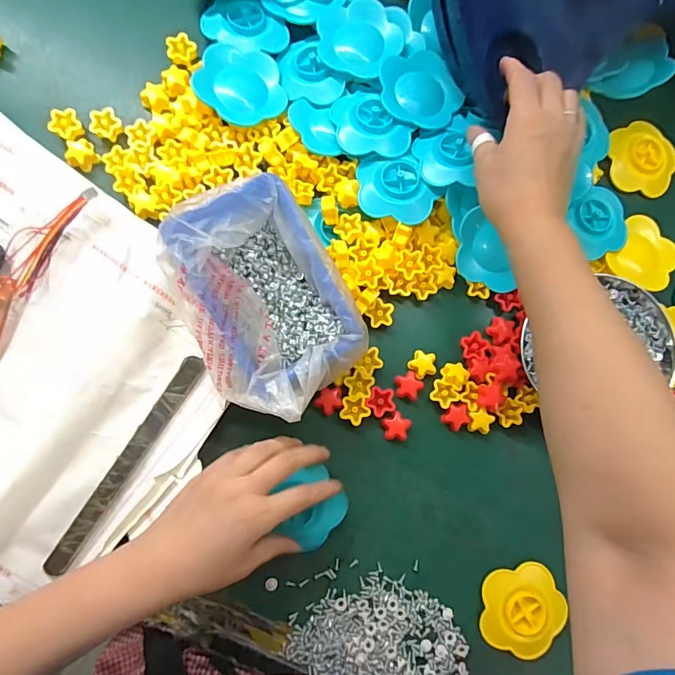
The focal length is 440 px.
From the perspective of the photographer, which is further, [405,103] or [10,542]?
[405,103]

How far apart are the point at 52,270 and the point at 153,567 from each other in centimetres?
25.5

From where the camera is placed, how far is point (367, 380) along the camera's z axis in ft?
1.29

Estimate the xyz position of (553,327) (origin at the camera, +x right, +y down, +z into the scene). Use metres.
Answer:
(0.132, -0.006, 0.258)

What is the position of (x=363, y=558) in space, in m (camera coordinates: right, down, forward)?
(0.023, 0.196, 0.373)

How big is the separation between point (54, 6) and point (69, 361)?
13.72 inches

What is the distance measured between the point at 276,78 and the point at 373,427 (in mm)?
336

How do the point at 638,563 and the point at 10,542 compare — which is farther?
the point at 10,542

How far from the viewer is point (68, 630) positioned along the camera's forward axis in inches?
10.22

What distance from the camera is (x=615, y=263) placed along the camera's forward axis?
15.98 inches

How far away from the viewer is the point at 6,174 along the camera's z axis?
0.41 metres

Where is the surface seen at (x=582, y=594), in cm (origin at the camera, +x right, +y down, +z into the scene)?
(12.5, 13.1, 20.3)

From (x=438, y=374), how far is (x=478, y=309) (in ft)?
0.25

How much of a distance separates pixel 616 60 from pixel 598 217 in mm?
161

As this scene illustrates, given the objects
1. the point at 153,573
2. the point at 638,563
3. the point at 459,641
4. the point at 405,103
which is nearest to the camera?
the point at 638,563

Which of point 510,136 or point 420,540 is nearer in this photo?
point 510,136

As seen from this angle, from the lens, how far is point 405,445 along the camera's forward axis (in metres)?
0.39

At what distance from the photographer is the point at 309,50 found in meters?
0.44

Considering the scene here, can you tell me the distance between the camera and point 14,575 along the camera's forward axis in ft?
1.18

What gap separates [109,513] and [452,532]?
29.4 cm

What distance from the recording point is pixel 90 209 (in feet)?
1.29

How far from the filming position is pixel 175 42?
0.45 meters

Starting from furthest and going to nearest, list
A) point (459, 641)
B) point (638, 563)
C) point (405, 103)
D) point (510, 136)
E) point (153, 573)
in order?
point (405, 103)
point (459, 641)
point (510, 136)
point (153, 573)
point (638, 563)
